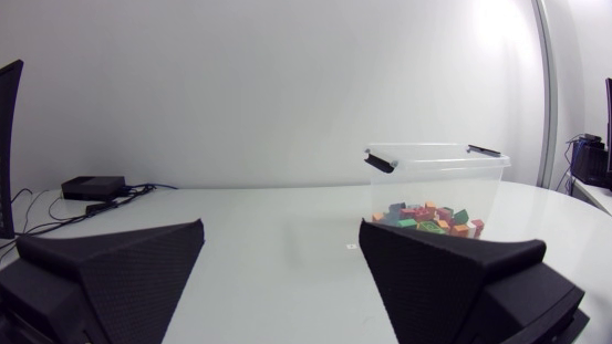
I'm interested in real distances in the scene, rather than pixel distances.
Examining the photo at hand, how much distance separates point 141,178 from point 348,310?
795 mm

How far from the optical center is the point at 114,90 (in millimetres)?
652

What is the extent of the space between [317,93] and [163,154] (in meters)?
0.543

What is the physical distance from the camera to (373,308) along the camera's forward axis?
0.293 m

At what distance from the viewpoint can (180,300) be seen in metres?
0.287

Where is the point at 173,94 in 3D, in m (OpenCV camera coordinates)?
(-0.420, -0.247, 0.693)

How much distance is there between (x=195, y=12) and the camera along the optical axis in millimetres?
630

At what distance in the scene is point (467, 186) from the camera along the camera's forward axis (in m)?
0.377

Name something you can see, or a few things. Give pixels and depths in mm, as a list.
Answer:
- brick-filled container [437,176]: 354 mm
- table [268,221]: 561 mm

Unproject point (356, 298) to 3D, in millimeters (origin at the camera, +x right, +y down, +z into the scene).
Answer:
(75, 177, 317)

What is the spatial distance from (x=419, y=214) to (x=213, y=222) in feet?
1.420

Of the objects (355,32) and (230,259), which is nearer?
(230,259)

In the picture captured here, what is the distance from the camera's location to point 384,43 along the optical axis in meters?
0.734

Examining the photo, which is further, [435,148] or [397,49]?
[397,49]

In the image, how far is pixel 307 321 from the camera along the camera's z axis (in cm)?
27.4

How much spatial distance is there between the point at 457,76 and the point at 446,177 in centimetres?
67.8

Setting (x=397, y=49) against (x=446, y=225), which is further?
(x=397, y=49)

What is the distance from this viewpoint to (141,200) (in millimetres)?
641
